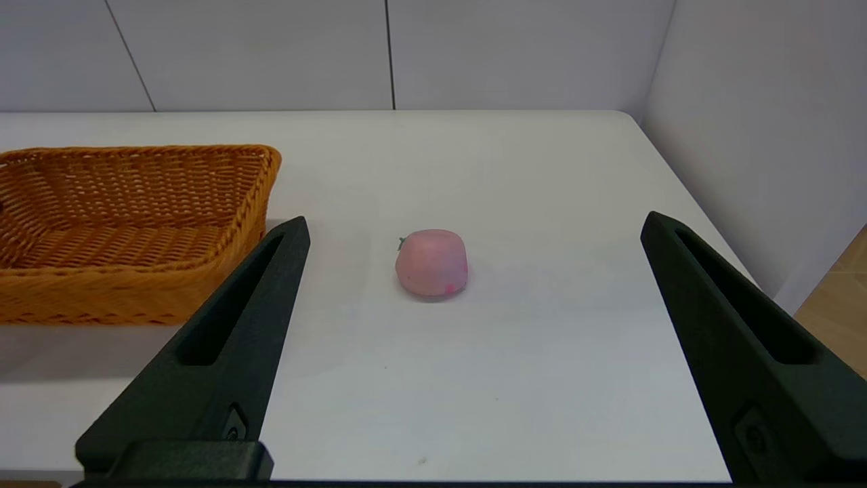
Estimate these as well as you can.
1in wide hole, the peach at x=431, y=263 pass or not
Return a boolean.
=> false
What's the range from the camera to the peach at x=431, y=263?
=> Somewhere near 38.1cm.
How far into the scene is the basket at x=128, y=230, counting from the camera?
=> Approximately 47.9cm.
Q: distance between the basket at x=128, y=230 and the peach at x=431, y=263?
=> Looks like 34.8cm.
